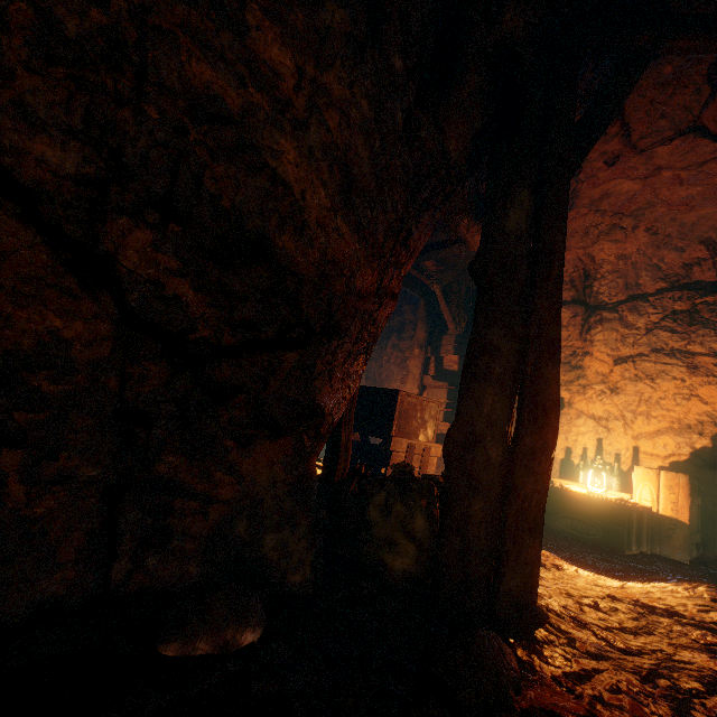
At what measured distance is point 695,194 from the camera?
4.50m

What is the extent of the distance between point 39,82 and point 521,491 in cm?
274

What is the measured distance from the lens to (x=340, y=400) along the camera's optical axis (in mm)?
2219

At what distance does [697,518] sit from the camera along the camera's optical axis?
4.87m

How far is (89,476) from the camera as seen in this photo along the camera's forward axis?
1464 mm

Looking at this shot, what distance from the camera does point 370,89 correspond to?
1.96 m

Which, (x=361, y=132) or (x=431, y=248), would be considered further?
(x=431, y=248)

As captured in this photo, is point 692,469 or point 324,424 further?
point 692,469

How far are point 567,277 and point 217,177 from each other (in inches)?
260

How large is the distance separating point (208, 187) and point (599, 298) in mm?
6453

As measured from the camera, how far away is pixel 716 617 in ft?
8.30

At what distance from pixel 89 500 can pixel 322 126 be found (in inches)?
78.1

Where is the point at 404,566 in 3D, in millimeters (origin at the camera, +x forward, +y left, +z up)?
(2162, -280, -1253)

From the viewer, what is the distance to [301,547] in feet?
6.91

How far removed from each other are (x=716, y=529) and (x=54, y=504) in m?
7.12

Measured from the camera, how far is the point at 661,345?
18.6ft

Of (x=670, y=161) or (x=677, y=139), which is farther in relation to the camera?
(x=670, y=161)

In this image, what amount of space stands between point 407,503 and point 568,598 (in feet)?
4.90

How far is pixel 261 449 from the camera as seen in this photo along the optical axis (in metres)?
1.96

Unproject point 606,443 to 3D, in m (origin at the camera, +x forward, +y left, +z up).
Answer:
(6.12, -4.24, -1.44)

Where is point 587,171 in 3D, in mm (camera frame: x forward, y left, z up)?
(4559, -2913, 2372)

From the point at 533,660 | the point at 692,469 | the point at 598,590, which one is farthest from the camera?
the point at 692,469

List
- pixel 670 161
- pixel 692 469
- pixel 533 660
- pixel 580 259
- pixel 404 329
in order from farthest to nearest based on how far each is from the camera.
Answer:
pixel 404 329 → pixel 580 259 → pixel 692 469 → pixel 670 161 → pixel 533 660
